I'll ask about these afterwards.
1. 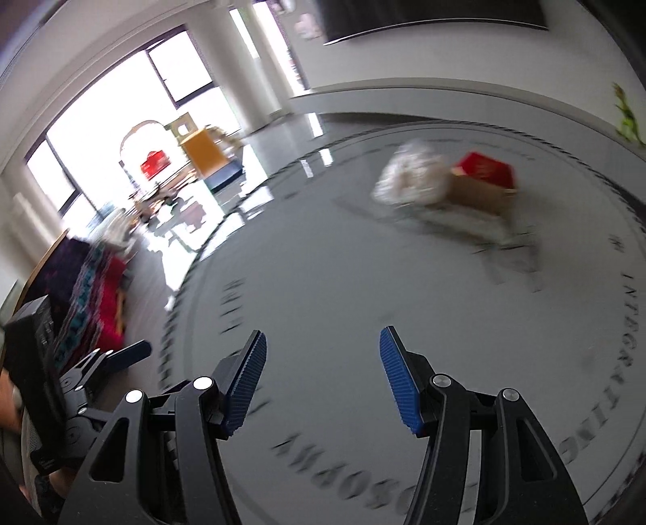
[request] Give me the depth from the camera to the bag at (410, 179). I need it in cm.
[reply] 23.0 cm
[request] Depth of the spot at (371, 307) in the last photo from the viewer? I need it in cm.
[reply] 21.9 cm
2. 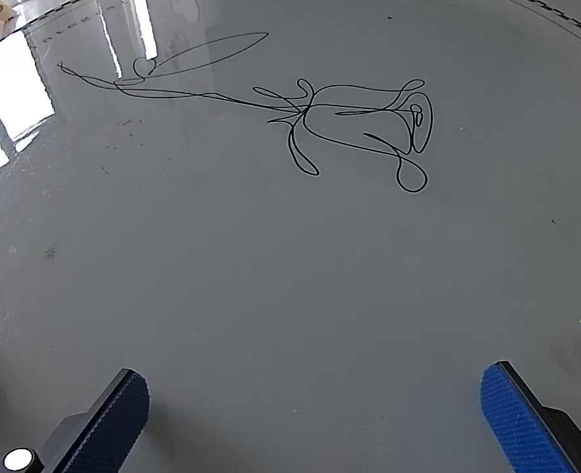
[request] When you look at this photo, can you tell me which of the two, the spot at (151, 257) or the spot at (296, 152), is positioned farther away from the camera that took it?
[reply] the spot at (296, 152)
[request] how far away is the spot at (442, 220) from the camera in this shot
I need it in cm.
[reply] 14.6 cm
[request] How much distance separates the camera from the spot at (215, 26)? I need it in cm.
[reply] 27.8 cm
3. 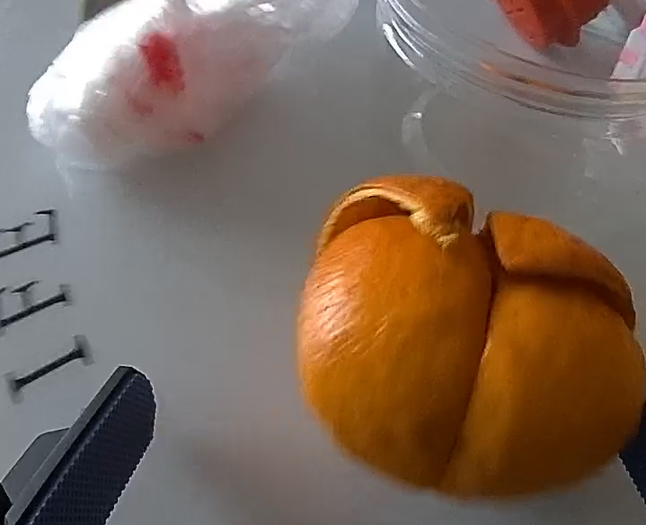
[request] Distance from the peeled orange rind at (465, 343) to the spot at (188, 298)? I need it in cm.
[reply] 8.3 cm
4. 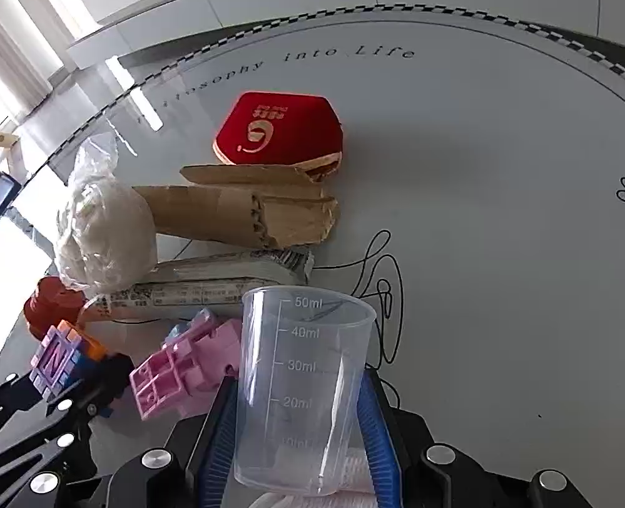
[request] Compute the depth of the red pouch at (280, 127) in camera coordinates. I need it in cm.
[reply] 21.3 cm
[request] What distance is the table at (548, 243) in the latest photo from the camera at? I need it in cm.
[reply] 16.1 cm
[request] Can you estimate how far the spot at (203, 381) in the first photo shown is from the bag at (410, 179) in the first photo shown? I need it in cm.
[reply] 24.4 cm
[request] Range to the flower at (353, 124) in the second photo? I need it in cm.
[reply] 18.6 cm
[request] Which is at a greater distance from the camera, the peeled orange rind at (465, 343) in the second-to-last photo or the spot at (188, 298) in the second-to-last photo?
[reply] the spot at (188, 298) in the second-to-last photo
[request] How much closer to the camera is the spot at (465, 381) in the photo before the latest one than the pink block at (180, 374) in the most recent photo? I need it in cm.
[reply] 6.8 cm
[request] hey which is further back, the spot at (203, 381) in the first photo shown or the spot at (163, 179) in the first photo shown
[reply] the spot at (163, 179) in the first photo shown
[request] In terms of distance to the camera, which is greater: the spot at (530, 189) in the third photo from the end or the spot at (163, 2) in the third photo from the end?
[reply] the spot at (163, 2) in the third photo from the end
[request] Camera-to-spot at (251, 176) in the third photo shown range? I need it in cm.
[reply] 15.8 cm
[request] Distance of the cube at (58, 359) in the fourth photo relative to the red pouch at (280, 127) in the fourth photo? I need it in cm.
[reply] 17.1 cm
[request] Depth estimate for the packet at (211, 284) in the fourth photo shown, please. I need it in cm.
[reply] 16.5 cm
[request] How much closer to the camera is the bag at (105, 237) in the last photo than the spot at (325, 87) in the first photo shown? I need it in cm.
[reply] 165.2 cm
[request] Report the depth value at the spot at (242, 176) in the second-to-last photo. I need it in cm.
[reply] 15.8 cm
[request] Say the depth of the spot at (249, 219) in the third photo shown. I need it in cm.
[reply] 15.0 cm
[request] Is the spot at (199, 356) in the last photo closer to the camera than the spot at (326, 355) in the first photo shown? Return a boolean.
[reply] true
